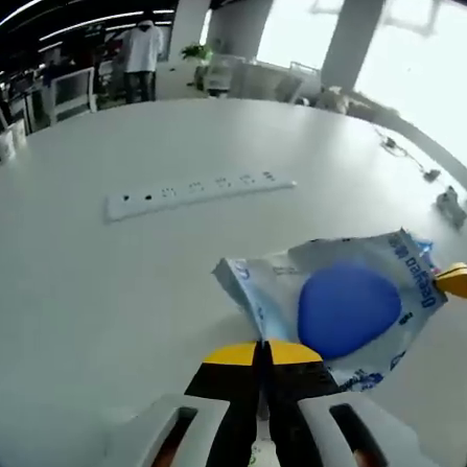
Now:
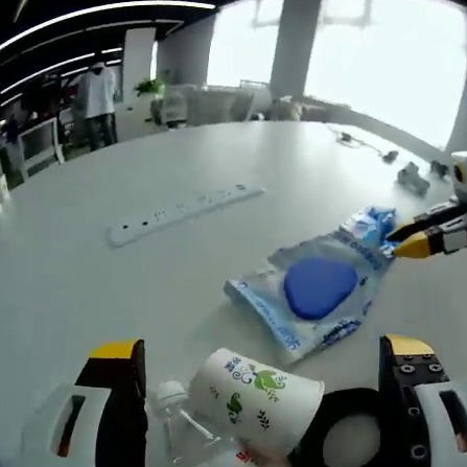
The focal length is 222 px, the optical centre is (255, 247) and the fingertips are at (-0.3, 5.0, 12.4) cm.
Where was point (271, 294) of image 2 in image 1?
[278, 302]
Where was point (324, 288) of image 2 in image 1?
[352, 315]
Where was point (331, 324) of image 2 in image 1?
[347, 372]
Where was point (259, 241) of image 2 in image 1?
[277, 239]
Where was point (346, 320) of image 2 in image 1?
[366, 370]
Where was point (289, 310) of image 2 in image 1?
[295, 335]
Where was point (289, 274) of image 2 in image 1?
[313, 280]
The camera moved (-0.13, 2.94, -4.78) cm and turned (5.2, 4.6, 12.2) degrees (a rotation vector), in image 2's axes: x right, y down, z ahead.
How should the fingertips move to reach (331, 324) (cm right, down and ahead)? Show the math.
Same point in image 1: (347, 372)
Lens distortion: too large to triangulate
Estimated depth ≈ 21.6 cm
Right of the camera ≈ 8.1 cm
Down from the camera ≈ 8.2 cm
Offset = (right, down, depth) − fingertips = (8.1, 8.2, 21.6) − (-0.3, 5.0, 12.4) = (8.4, 3.2, 9.2) cm
Would closing now pinch that exact spot? no
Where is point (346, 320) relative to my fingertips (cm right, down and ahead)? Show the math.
Same point in image 1: (366, 370)
Lens distortion: too large to triangulate
Estimated depth ≈ 22.4 cm
Right of the camera ≈ 10.1 cm
Down from the camera ≈ 8.1 cm
Offset = (right, down, depth) − fingertips = (10.1, 8.1, 22.4) − (-0.3, 5.0, 12.4) = (10.4, 3.1, 10.0) cm
Would closing now pinch that exact spot? no
